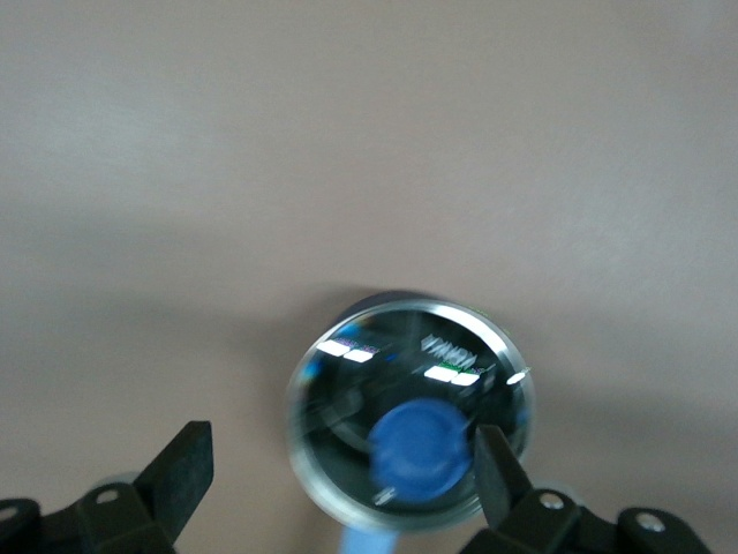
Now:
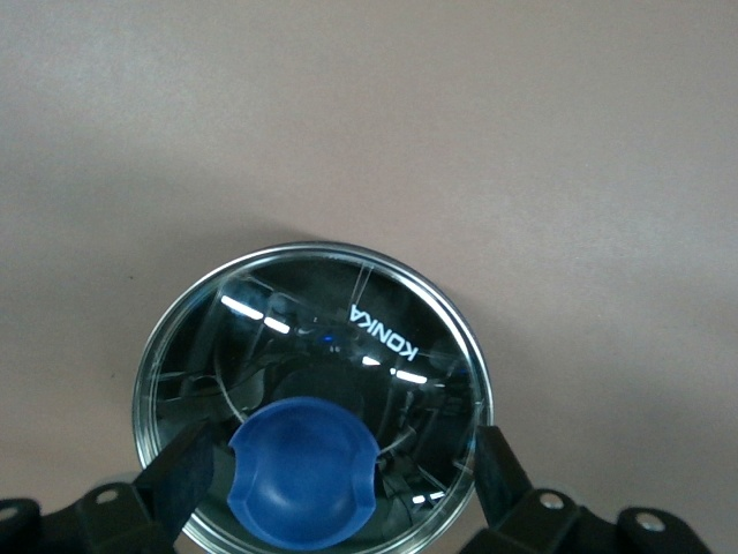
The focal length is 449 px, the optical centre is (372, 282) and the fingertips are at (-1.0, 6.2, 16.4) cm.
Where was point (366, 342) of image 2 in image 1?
[434, 362]
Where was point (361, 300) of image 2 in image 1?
[426, 335]
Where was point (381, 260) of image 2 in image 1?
[435, 304]
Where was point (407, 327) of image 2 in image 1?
[462, 346]
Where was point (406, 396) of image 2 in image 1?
[469, 391]
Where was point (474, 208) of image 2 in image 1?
[487, 247]
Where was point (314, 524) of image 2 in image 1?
[430, 485]
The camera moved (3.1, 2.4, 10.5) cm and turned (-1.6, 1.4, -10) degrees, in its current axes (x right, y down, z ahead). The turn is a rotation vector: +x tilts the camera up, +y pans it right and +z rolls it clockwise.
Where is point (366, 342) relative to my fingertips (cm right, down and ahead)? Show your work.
Match in image 1: (434, 362)
Lens distortion: small
With the camera's turn undone = (434, 362) rotated by (1.6, -1.4, 10) degrees = (409, 357)
Shift in x = 409 − 366 = 43 px
Pixels from centre = 409 − 372 = 37 px
Depth = (focal length × move right − pixels from centre × move ahead) / shift = (449 × 3.1 − 37 × 10.5) / 43 = (1391.9 − 388.5) / 43 = 1003.4 / 43 = 23.3 cm
Right of the camera = (x − centre x) × depth / focal length = (366 − 372) × 23.3 / 449 = -0.3 cm
Down from the camera = (y − centre y) × depth / focal length = (342 − 282) × 23.3 / 449 = 3.1 cm
Offset = (right, down, depth) − fingertips = (-0.3, 3.1, 23.3) − (-1.0, 6.2, 16.4) = (0.7, -3.1, 6.9) cm
Would closing now pinch that exact spot? no
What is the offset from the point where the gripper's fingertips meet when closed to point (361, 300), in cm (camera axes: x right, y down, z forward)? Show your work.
Match in image 1: (426, 335)
Lens distortion: small
With the camera's turn undone = (426, 335) rotated by (1.6, -1.4, 10) degrees = (406, 330)
Shift in x = 406 − 361 = 45 px
Pixels from centre = 406 − 372 = 34 px
Depth = (focal length × move right − pixels from centre × move ahead) / shift = (449 × 3.1 − 34 × 10.5) / 45 = (1391.9 − 357) / 45 = 1034.9 / 45 = 23.0 cm
Right of the camera = (x − centre x) × depth / focal length = (361 − 372) × 23.0 / 449 = -0.6 cm
Down from the camera = (y − centre y) × depth / focal length = (300 − 282) × 23.0 / 449 = 0.9 cm
Offset = (right, down, depth) − fingertips = (-0.6, 0.9, 23.0) − (-1.0, 6.2, 16.4) = (0.4, -5.3, 6.6) cm
Would closing now pinch that exact spot? no
